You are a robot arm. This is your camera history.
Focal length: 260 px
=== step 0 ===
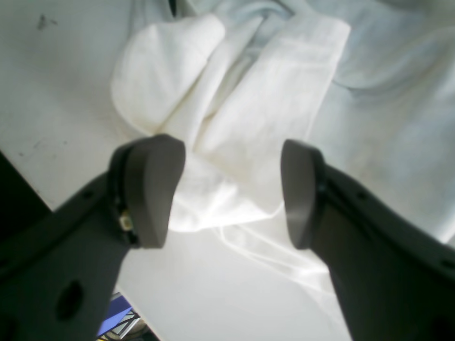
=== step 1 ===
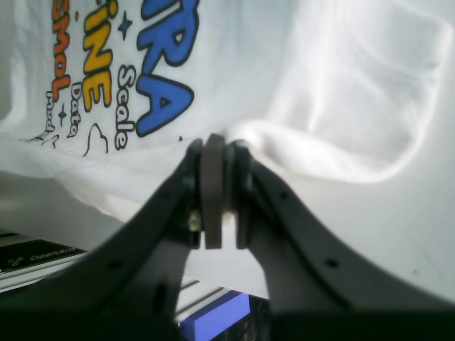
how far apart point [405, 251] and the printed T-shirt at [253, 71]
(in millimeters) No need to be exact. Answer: 135mm
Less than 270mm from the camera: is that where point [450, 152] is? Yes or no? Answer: yes
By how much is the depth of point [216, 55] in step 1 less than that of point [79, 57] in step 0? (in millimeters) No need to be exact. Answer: 30mm
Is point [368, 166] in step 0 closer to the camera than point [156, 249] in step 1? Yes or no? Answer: no
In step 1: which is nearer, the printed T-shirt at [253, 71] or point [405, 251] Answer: point [405, 251]
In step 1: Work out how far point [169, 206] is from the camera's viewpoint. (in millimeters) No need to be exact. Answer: 79mm
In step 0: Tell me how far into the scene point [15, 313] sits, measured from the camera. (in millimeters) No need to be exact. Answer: 51mm
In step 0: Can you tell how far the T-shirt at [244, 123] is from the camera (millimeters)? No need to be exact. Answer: 159mm
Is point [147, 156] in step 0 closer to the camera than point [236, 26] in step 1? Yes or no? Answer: yes
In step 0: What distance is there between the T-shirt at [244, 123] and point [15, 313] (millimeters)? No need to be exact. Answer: 133mm
